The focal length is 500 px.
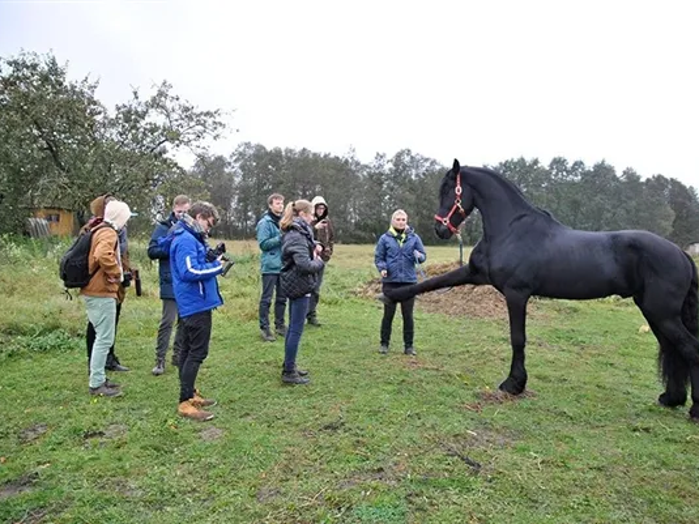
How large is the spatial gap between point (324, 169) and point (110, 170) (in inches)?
1432

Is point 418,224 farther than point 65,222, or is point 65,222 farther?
point 418,224

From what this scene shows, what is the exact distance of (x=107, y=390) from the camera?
16.9 ft

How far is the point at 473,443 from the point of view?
3981 mm

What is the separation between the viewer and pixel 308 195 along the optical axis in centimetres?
5486

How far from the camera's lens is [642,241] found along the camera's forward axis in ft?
16.2

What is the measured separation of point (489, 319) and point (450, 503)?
7.55 metres

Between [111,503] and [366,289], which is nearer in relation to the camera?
[111,503]

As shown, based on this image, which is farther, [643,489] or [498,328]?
[498,328]

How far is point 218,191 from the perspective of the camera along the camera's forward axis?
174 ft

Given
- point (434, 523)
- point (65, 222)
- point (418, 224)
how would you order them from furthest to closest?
point (418, 224), point (65, 222), point (434, 523)

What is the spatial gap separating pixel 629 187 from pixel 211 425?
64.3 metres

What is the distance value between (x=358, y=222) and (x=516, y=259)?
4975 cm

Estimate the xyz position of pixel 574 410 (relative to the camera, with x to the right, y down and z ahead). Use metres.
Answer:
(2.22, 1.47, 4.88)

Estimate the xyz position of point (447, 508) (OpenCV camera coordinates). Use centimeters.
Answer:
(59, 149, 300)

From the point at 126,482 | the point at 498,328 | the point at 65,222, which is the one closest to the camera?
the point at 126,482

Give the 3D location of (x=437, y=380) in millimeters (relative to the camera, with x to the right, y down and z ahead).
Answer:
(992, 1343, 5630)

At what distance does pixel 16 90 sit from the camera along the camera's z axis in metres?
19.0

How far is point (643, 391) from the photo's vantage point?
18.7 feet

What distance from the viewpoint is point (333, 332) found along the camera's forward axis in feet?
27.4

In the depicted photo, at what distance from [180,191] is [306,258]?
54.0 ft

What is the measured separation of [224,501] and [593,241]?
13.8 ft

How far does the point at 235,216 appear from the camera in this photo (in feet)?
178
